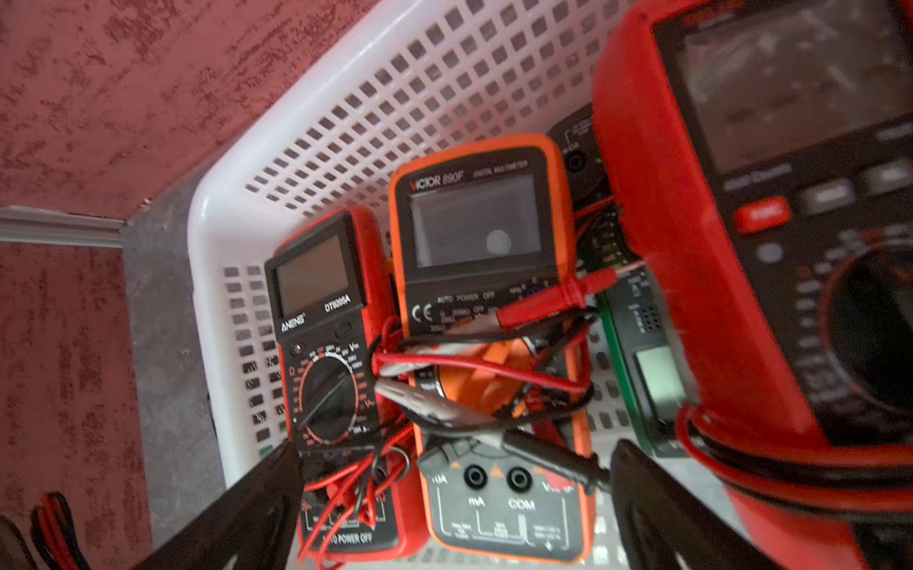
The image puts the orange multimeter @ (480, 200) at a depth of 13.8 cm.
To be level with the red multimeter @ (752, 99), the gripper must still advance 3.5 cm.
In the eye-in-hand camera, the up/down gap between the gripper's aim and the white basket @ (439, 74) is 10.2 cm up.
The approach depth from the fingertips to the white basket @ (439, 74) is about 12.5 cm.
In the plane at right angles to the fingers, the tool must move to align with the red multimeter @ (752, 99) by 8.1 cm to the right and 9.0 cm up.
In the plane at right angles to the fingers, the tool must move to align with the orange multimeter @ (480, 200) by 1.1 cm to the right and 5.5 cm up.
